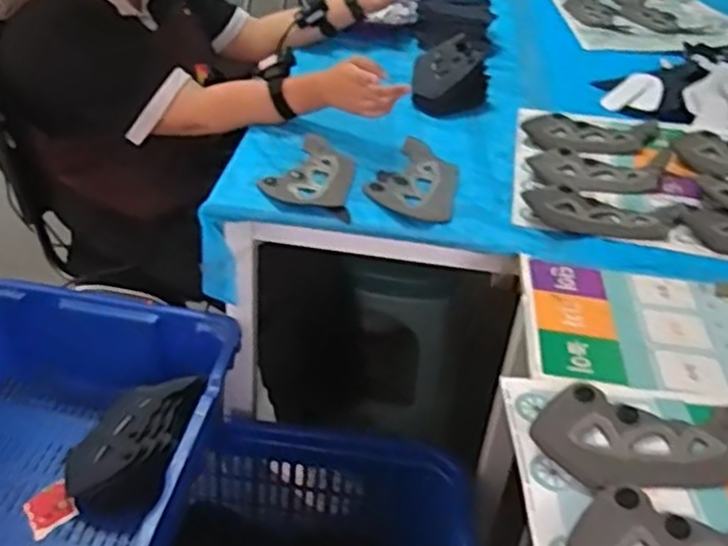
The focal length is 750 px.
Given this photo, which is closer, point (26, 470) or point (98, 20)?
point (26, 470)

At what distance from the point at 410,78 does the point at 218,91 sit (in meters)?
0.370

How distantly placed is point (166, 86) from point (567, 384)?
2.679ft

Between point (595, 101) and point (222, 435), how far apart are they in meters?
0.930

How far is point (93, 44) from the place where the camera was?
4.184 feet

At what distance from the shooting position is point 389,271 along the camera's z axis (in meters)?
1.453

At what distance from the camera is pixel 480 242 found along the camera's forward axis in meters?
1.011

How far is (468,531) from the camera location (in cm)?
119.1

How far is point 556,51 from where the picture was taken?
5.517 ft

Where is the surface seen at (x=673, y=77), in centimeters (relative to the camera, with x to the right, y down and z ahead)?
(56.8, -36.2, 144.5)

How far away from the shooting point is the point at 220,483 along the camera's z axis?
1.238 meters

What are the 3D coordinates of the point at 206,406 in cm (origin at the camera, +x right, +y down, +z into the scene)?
(-21.2, 17.9, 99.3)

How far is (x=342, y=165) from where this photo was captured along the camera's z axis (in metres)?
1.139

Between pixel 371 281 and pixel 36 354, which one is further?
pixel 371 281

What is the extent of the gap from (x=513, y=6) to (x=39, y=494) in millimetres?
1565

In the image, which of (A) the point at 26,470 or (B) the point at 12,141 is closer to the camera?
(A) the point at 26,470

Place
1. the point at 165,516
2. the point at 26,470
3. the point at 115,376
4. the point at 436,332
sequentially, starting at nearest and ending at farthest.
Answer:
the point at 165,516 < the point at 26,470 < the point at 115,376 < the point at 436,332

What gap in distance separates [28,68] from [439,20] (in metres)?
0.849

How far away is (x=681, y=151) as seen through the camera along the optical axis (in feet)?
4.088

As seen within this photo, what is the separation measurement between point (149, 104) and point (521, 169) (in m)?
0.615

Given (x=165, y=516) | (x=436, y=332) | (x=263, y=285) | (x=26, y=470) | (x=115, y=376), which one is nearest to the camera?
(x=165, y=516)

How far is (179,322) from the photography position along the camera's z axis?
1154mm

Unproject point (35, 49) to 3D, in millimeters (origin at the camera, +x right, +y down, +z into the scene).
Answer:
(-568, -386, 1261)
